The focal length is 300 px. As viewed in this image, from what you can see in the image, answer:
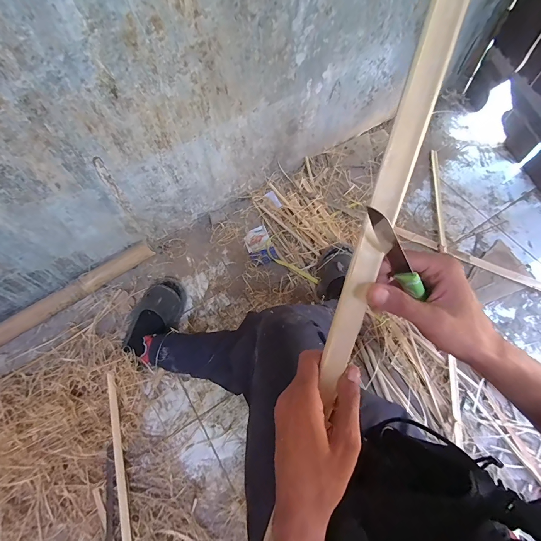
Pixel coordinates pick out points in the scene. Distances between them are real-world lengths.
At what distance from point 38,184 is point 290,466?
84.6 cm

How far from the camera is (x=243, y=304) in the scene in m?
1.012

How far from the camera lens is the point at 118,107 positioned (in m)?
0.710

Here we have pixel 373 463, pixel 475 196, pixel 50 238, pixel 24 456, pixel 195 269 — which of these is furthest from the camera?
pixel 475 196

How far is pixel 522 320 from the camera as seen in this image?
979 millimetres

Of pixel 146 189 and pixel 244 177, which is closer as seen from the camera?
pixel 146 189

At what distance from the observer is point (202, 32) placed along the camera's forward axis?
68.7 centimetres

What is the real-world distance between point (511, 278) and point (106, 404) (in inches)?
52.26

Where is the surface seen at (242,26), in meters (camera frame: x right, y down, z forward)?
(-0.068, -0.584, 0.725)

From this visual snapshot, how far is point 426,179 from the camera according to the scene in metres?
1.235

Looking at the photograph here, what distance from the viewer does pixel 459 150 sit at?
1.317 meters

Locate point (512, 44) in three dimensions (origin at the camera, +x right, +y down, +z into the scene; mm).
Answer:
(965, -900, 1206)

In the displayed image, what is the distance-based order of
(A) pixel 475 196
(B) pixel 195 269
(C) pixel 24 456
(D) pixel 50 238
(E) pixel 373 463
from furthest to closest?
(A) pixel 475 196 > (B) pixel 195 269 > (D) pixel 50 238 > (C) pixel 24 456 > (E) pixel 373 463

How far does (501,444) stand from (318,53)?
4.021ft

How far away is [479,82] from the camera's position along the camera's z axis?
4.553 feet

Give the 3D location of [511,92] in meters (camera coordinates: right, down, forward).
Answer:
(1.000, -0.738, 1.261)

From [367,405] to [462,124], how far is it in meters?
1.439

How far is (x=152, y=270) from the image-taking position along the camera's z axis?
1072 millimetres

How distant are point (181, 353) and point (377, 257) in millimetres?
614

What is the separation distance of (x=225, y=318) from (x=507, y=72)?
1.529 metres

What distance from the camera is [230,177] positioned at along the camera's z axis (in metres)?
1.103

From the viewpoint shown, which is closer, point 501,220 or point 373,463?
point 373,463

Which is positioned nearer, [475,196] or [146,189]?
[146,189]
